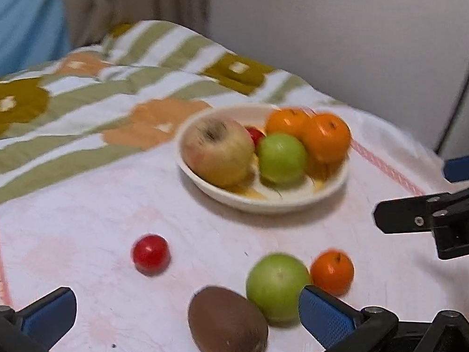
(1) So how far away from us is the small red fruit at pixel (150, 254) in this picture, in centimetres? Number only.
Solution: 29.9
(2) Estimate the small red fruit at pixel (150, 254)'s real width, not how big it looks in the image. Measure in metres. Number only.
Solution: 0.033
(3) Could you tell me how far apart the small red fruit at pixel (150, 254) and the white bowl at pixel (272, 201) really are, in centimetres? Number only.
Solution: 12.3
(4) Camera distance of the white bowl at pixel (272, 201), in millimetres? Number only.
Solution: 321
